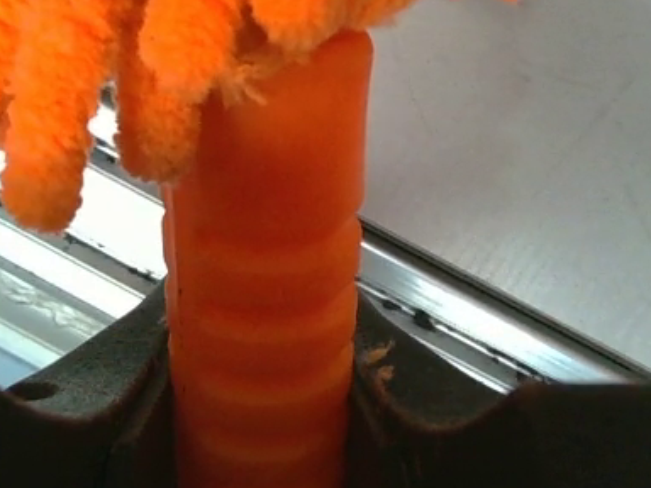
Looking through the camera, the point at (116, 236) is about 198 mm away.
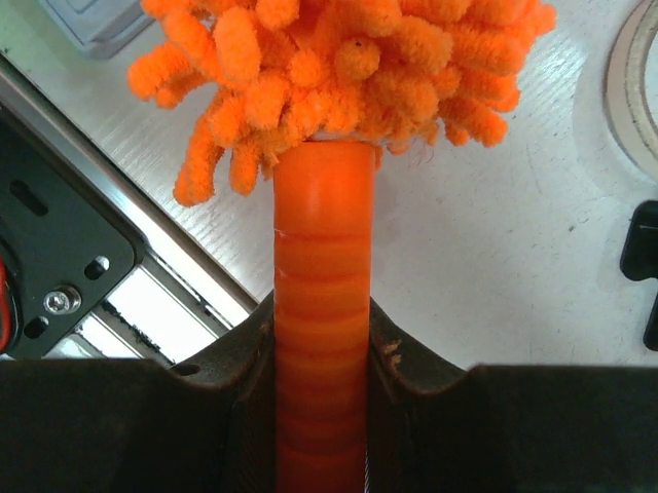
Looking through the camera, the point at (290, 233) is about 91 mm away.
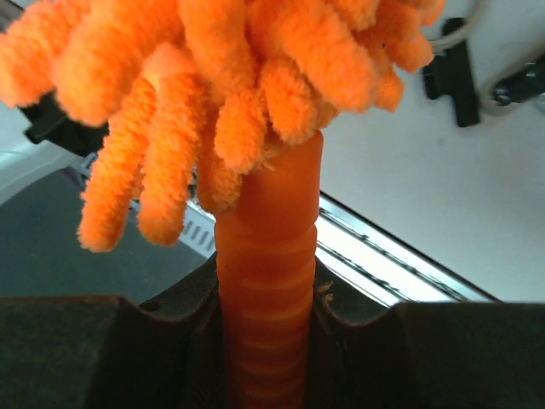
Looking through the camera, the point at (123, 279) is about 409 mm away.
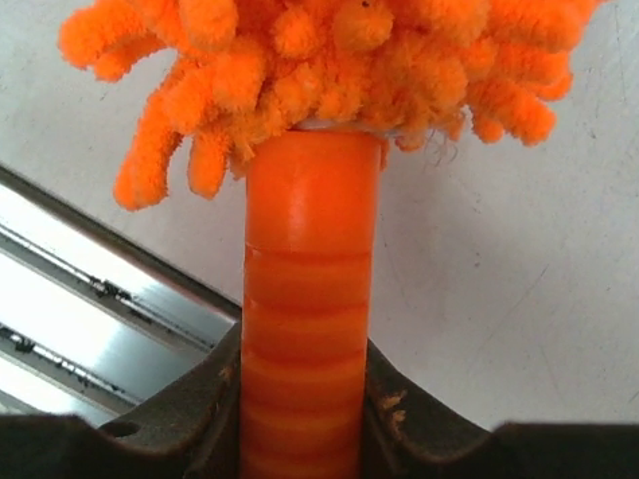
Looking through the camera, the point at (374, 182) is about 98 mm away.
